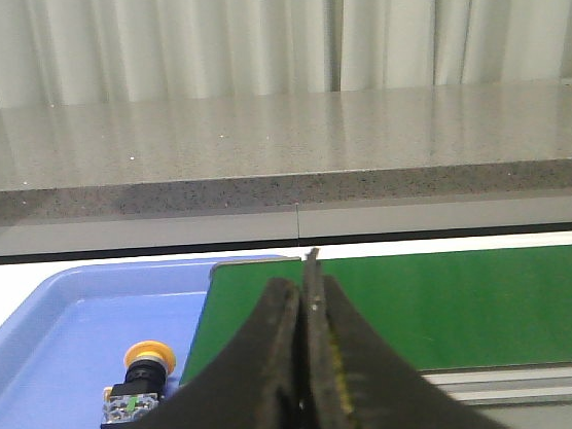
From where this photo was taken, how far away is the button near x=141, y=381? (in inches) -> ~14.5 in.
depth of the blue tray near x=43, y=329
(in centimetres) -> ~47.9 cm.
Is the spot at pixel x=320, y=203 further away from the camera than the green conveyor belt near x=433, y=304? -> Yes.
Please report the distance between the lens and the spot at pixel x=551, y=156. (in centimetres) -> ~58.9 cm.
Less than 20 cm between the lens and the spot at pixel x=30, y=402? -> No.
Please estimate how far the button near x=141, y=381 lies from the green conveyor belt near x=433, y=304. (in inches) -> ~8.5 in.
